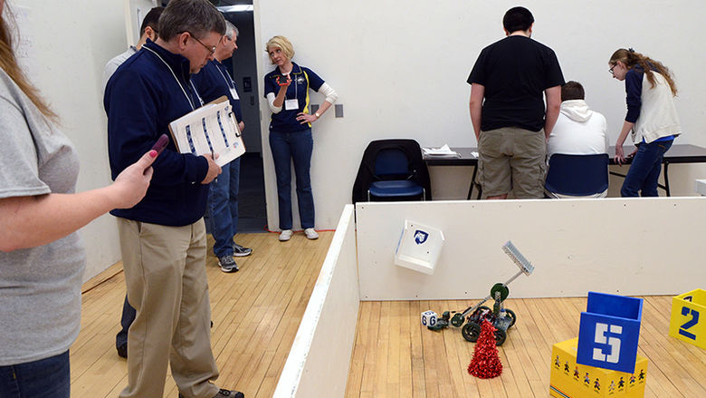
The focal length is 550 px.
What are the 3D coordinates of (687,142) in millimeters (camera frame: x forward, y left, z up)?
(4539, -2760, 463)

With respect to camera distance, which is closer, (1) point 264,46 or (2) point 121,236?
(2) point 121,236

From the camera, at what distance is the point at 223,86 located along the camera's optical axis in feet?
10.5

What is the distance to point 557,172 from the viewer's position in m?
3.47

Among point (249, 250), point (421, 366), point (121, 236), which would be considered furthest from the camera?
point (249, 250)

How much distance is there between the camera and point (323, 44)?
456 centimetres

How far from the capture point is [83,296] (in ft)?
11.3

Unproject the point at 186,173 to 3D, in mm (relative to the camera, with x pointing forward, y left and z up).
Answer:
(1755, 533, 81)

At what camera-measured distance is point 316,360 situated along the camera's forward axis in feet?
4.61

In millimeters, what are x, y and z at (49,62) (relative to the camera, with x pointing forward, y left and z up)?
(3373, 1862, 838)

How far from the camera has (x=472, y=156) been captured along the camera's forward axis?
13.5 ft

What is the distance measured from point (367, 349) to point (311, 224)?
2.32 metres

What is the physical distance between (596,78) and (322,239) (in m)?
2.59

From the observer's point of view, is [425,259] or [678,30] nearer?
[425,259]

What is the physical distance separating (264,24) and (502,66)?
7.23 feet

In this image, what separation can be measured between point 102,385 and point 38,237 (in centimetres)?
171

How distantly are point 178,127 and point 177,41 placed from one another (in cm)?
28

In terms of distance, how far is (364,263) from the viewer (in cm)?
288

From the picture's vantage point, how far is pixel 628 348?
1.90m

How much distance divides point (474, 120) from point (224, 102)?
1.81 meters

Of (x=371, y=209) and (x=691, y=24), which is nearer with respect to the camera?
(x=371, y=209)

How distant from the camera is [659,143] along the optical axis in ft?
12.2

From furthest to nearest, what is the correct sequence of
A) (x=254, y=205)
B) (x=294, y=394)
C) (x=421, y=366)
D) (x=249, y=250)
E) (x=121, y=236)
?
(x=254, y=205)
(x=249, y=250)
(x=421, y=366)
(x=121, y=236)
(x=294, y=394)
